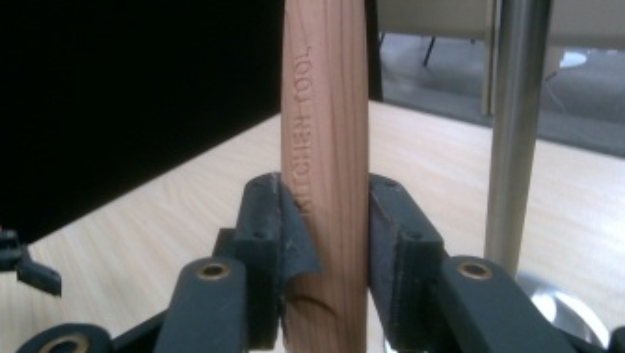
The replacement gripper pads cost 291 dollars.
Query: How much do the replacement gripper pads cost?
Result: They cost 291 dollars.
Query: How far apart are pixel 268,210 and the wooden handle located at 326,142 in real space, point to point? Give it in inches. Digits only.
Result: 0.8
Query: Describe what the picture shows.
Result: Two dark gripper fingers clasp a piece of wood engraved with lettering, with a light wood-grain surface and a metal pole behind it.
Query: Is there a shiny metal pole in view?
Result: Yes, on the right.
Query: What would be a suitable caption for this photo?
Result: A robot gripper holds a wooden kitchen tool upright above a pale table.
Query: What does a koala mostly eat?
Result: A koala mostly eats eucalyptus leaves.
